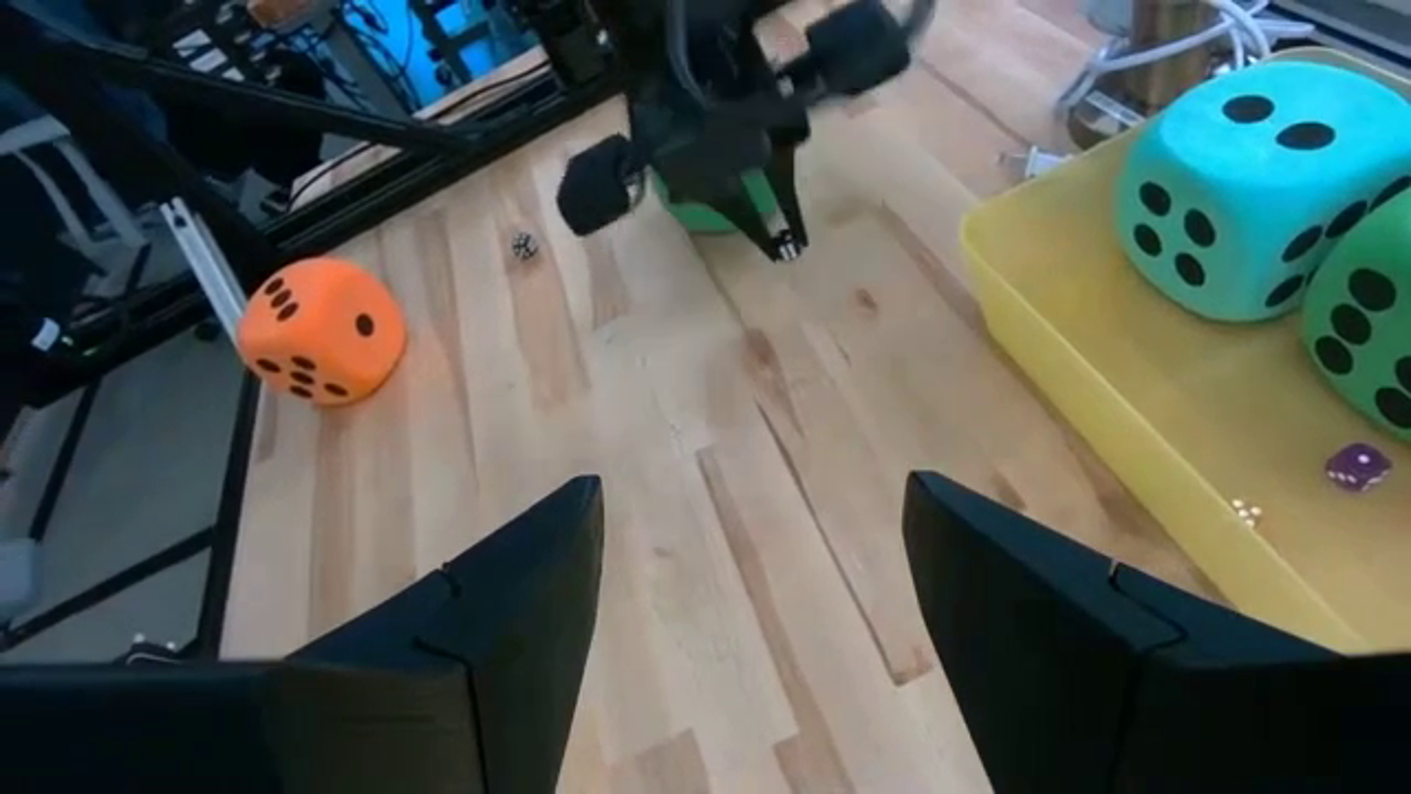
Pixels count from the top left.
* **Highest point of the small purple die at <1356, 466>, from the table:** 0.6 in.
